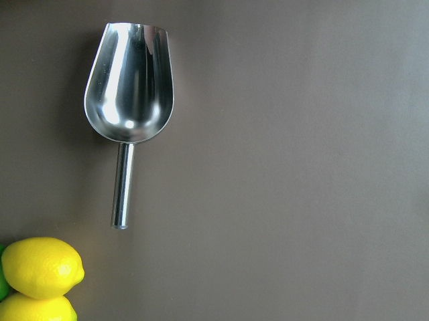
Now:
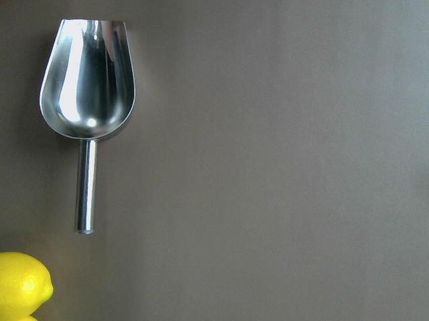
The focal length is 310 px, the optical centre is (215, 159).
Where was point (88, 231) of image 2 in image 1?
[123, 226]
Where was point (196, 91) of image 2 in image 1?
[226, 101]
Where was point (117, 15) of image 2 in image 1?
[158, 21]
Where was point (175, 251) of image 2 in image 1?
[195, 246]
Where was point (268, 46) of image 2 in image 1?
[297, 63]
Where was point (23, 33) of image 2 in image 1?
[65, 30]
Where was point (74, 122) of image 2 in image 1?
[114, 124]
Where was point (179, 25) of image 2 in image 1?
[216, 35]
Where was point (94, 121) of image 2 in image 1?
[132, 123]
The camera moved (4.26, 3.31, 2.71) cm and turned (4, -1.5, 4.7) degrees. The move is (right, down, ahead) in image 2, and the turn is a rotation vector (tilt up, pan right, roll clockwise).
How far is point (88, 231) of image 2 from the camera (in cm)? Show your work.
Match in image 1: (123, 226)
Lens distortion: small
With the camera's turn undone = (123, 226) rotated by (-4, 1.5, -4.7) degrees = (137, 256)
Disparity in x = 137 - 88 = 49 px
Pixels from centre = 137 - 215 = -78 px
Depth = (focal length * move right - pixels from centre * move ahead) / disparity = (310 * 4.26 - (-78) * 2.71) / 49 = (1320.6 - (-211.38)) / 49 = 1531.98 / 49 = 31.3 cm
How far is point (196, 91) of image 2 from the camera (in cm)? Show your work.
Match in image 1: (226, 101)
Lens distortion: small
With the camera's turn undone = (226, 101) rotated by (-4, 1.5, -4.7) degrees = (230, 122)
Disparity in x = 230 - 196 = 34 px
Pixels from centre = 230 - 215 = 15 px
Depth = (focal length * move right - pixels from centre * move ahead) / disparity = (310 * 4.26 - 15 * 2.71) / 34 = (1320.6 - 40.65) / 34 = 1279.95 / 34 = 37.6 cm
